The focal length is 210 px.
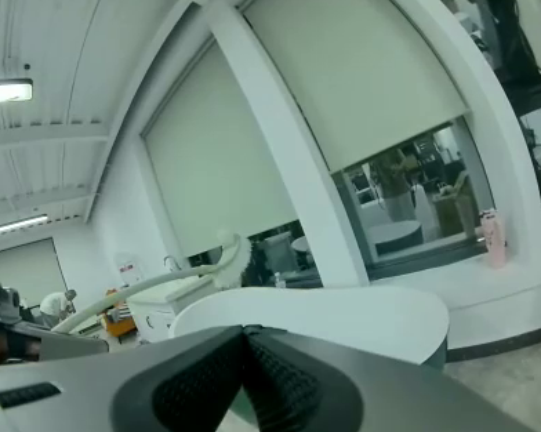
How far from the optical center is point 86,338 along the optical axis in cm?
14.9

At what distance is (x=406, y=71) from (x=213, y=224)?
1675 millimetres

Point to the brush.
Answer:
(173, 280)

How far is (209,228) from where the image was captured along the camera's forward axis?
5.889 ft

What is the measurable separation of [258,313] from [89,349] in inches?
48.20

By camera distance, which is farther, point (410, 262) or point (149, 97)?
point (149, 97)

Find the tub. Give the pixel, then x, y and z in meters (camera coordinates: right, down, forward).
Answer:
(351, 318), at (0.416, 0.506, 0.970)

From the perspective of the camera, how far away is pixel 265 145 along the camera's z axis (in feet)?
4.365

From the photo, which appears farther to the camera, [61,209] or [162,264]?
[61,209]

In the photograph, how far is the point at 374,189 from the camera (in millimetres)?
1230

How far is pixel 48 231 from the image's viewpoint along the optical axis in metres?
3.563

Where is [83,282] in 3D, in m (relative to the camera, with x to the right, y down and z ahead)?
(-4.691, 1.677, 3.896)

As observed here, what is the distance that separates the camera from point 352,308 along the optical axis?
97.1 cm

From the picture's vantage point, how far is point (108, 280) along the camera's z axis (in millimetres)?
4342

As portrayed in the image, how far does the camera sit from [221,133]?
150.9 cm

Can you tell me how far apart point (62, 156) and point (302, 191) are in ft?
11.018

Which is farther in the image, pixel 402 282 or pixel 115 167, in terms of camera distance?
pixel 115 167

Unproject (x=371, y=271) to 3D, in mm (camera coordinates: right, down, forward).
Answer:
(633, 334, 1229)

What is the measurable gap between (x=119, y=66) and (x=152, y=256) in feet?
6.896
